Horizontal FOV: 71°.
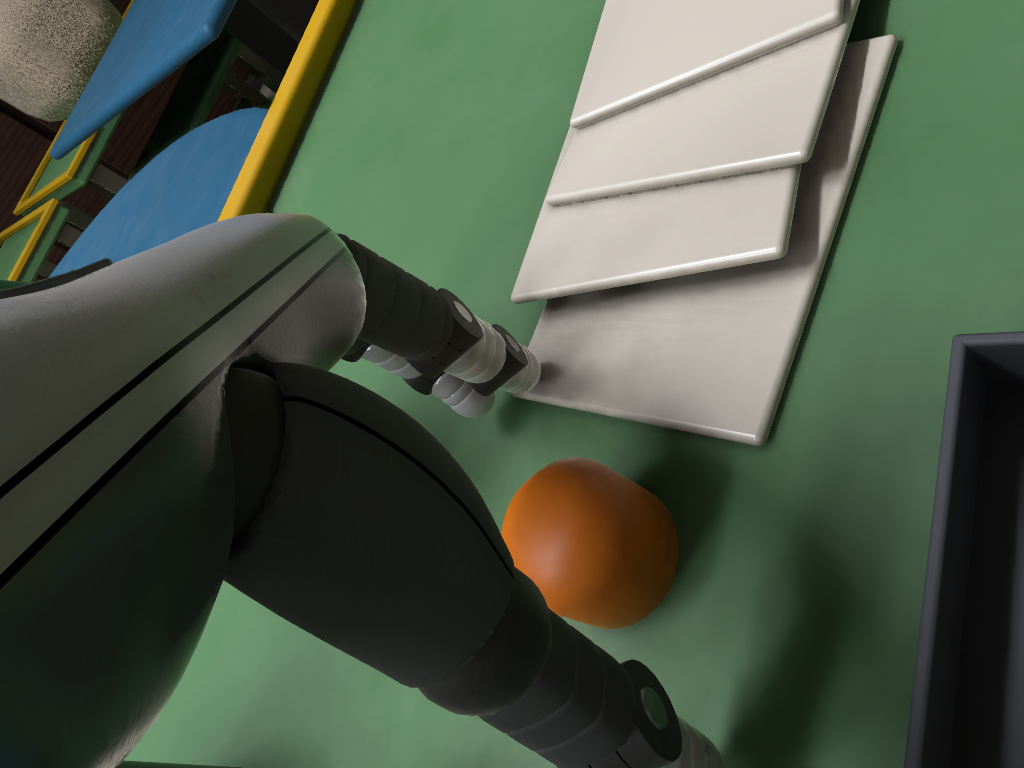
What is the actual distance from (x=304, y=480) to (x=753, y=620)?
11.0cm

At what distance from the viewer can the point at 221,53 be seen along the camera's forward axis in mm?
2397

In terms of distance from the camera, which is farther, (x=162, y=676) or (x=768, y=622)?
(x=768, y=622)

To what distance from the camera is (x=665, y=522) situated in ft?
0.557

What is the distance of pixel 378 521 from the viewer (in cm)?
8.5

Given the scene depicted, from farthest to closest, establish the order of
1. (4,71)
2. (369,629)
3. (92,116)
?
1. (4,71)
2. (92,116)
3. (369,629)

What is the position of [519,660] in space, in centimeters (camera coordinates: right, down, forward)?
(0.1, 3.8, 10.0)

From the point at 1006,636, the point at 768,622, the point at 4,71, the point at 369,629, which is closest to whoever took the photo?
the point at 369,629

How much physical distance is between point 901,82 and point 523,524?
0.146m

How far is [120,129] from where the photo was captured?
10.721 ft

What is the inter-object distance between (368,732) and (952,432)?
0.571ft

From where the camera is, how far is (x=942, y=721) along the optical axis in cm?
11.7

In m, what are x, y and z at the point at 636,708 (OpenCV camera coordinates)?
(0.020, 0.052, 0.117)

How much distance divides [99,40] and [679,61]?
2.470m

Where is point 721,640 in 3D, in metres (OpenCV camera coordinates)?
(0.045, 0.055, 0.155)

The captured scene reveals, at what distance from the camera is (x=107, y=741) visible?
61mm

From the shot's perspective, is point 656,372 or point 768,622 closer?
point 768,622

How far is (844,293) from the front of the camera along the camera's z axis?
6.68 inches

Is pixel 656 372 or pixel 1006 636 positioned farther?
pixel 656 372

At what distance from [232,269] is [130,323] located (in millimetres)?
24

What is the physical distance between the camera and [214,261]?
0.096 meters

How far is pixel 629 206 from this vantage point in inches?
8.28

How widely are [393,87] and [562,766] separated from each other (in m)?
0.362
